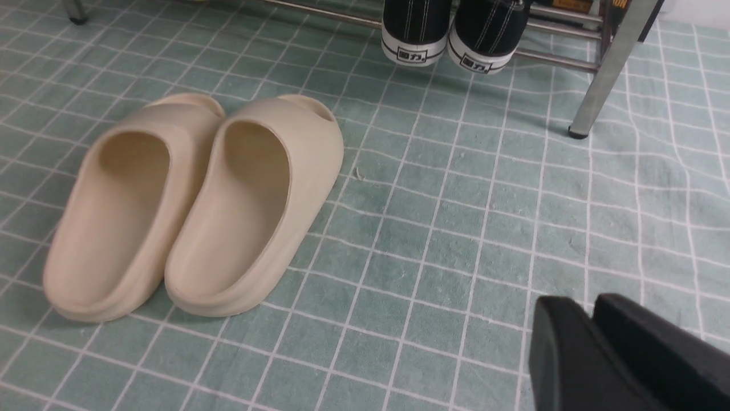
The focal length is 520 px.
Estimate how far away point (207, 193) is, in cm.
46.1
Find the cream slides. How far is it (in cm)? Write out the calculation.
Position in the image: (188, 198)
Edge pixels: (67, 207), (319, 207)
Size in the image = 319 - 67 = 252 px
True size ≈ 21.6 cm
Depth = focal length · true size / size in the image = 520 · 21.6 / 252 = 44.6 cm
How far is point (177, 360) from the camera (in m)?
0.407
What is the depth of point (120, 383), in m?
0.394
